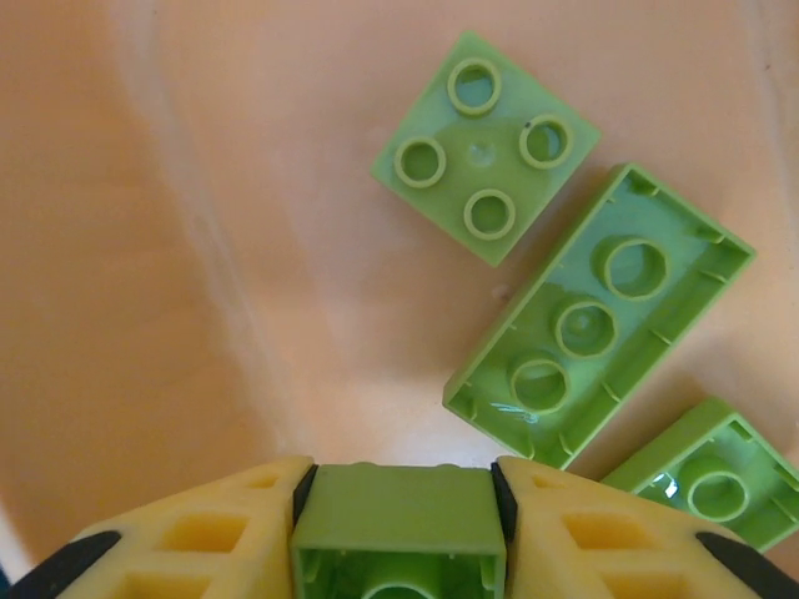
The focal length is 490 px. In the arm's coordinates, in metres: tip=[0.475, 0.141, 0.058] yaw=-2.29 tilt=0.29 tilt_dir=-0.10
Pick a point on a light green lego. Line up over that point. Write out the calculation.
Light green lego: at (397, 514)
Spot straight below the gripper: (406, 478)
Offset right in the picture ≈ 0.001 m
Offset up in the picture ≈ 0.005 m (as if seen from straight overhead; perspective puts the point's pixel below the landing spot)
Picture right, in the arm's axes = (cos(yaw), sin(yaw)) = (cos(-2.29), sin(-2.29)) = (-0.659, -0.752)
Picture up, in the arm's axes = (-sin(yaw), cos(yaw)) = (0.752, -0.659)
Move = offset right · picture right + offset up · picture up = 0.001 · (-0.659, -0.752) + 0.005 · (0.752, -0.659) = (0.003, -0.004) m
Goal = tip + move = (0.475, 0.141) + (0.003, -0.004) = (0.478, 0.137) m
Distance to move = √(0.003² + (-0.004)²) = 0.005 m
Lined up already (within 0.02 m)? 0.005 < 0.02, so yes
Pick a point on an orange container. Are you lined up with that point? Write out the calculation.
Orange container: at (189, 250)
Spot straight below the gripper: (406, 478)
Offset right in the picture ≈ -0.058 m
Offset up in the picture ≈ 0.040 m
Picture right, in the arm's axes = (cos(yaw), sin(yaw)) = (cos(-2.29), sin(-2.29)) = (-0.659, -0.752)
Picture up, in the arm's axes = (-sin(yaw), cos(yaw)) = (0.752, -0.659)
Move = offset right · picture right + offset up · picture up = -0.058 · (-0.659, -0.752) + 0.040 · (0.752, -0.659) = (0.068, 0.017) m
Goal = tip + move = (0.475, 0.141) + (0.068, 0.017) = (0.543, 0.158) m
Distance to move = √(0.068² + 0.017²) = 0.070 m
Lined up (within 0.02 m)? 0.070 ≥ 0.02, so no
